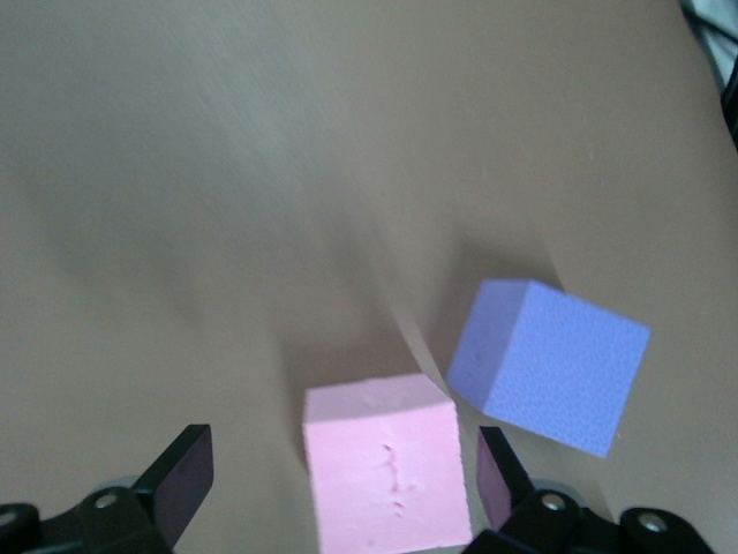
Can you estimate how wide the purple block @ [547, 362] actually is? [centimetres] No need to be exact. 8 cm
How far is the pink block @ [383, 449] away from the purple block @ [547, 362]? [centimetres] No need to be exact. 8 cm
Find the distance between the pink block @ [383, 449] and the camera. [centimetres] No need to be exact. 18 cm
